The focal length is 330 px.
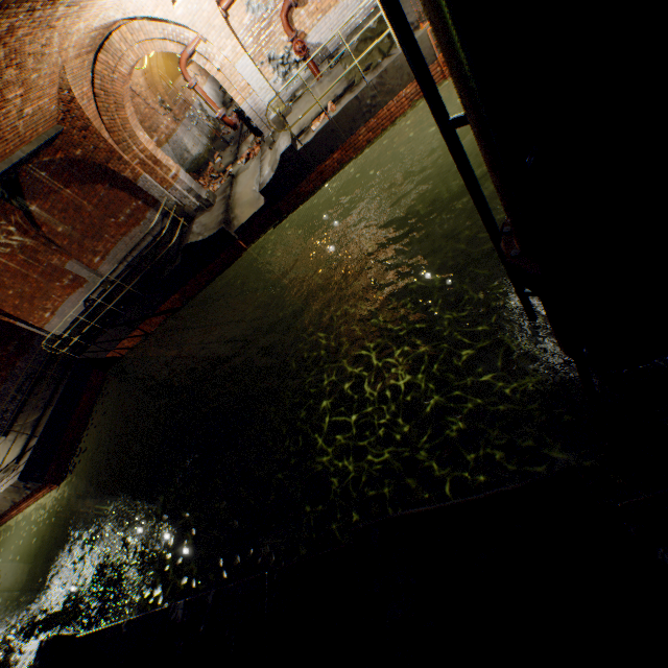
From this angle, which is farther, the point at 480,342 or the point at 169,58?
the point at 169,58

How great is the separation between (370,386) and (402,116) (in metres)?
7.84

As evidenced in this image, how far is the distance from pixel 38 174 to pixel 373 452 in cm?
1392

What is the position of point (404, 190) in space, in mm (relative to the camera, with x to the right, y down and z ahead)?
(2273, -4629, 10773)

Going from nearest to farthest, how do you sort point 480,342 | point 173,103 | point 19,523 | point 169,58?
1. point 480,342
2. point 19,523
3. point 173,103
4. point 169,58

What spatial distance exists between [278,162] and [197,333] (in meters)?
7.75

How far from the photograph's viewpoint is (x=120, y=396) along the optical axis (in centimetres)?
1464

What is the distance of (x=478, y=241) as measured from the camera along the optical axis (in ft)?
34.0

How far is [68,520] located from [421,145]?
62.9ft

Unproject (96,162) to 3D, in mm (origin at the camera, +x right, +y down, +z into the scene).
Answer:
(-7565, -5470, 10641)

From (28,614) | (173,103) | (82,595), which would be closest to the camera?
(28,614)

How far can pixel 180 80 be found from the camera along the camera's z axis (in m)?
18.0

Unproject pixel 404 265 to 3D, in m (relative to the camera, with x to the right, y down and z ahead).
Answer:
(2.44, -2.37, 11.58)

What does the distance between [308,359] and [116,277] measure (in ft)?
29.2

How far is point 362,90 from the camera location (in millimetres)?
8633

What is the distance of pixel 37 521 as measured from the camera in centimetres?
1327

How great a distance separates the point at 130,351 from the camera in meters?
14.1

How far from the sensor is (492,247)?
10.0m

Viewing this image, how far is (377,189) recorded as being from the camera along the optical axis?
1062cm

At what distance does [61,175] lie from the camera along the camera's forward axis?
11.1 m

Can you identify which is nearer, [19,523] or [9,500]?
[9,500]

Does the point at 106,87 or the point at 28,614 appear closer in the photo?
the point at 106,87

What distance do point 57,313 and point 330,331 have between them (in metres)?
12.5
